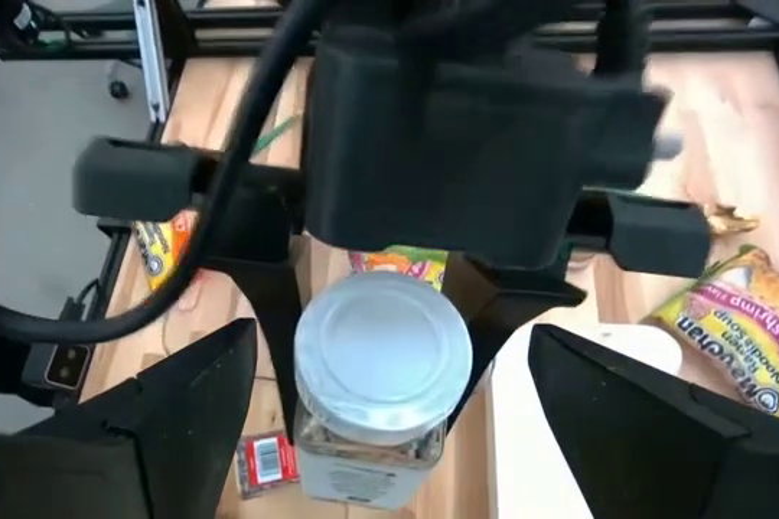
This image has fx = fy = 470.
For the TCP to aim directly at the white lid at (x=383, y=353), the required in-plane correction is 0.1 inches left and 0.2 inches down.
